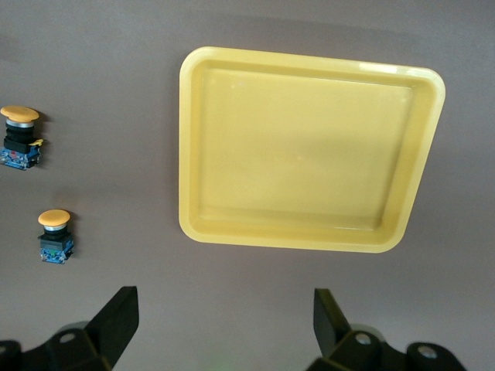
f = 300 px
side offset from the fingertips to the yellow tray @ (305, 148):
right by 0.092 m
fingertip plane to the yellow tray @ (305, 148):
0.269 m
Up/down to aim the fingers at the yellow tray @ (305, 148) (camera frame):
up
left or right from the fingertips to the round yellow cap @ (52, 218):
left
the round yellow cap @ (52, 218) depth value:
0.428 m
